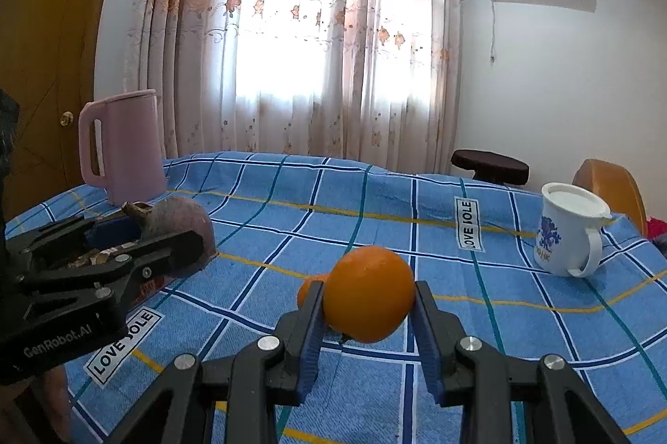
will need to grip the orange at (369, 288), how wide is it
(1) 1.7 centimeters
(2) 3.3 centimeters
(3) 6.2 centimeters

2

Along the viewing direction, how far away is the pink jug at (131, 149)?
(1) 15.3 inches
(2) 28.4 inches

1

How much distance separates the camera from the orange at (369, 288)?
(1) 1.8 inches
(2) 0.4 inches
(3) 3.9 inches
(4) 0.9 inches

3

